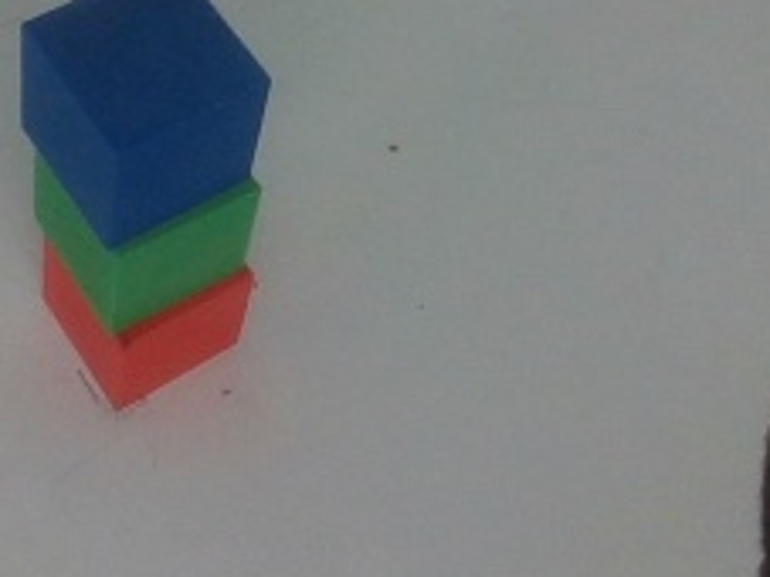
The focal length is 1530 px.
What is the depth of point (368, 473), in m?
0.510
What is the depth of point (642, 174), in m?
0.586
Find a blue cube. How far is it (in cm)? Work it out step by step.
Pixel: (144, 79)
Endpoints: (43, 148), (243, 48)
Span in pixels = sqrt((243 - 43)^2 + (148 - 48)^2) = 224 px
Real span ≈ 6.6 cm
Distance from the camera = focal length * real span / span in pixels = 1530 * 6.6 / 224 = 45.1 cm
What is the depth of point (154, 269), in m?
0.452
